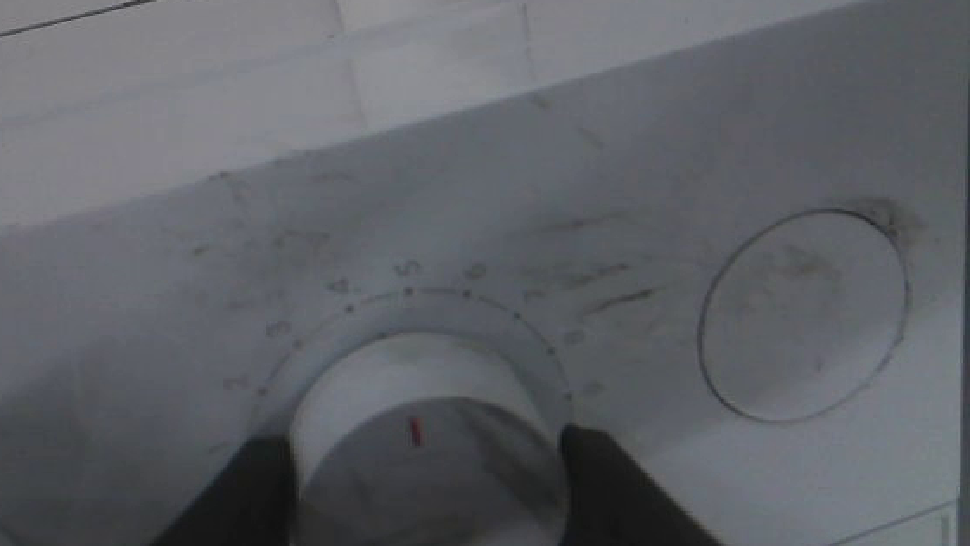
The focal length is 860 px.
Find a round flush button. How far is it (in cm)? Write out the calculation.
Position in the image: (806, 317)
Edges: (708, 383), (896, 251)
Apparent span = sqrt((896 - 708)**2 + (383 - 251)**2) = 230 px
Real span ~ 3.6 cm
Distance = focal length * real span / apparent span = 860 * 3.6 / 230 = 13.5 cm
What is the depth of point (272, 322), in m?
0.118
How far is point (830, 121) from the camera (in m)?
0.127
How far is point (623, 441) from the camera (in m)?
0.136
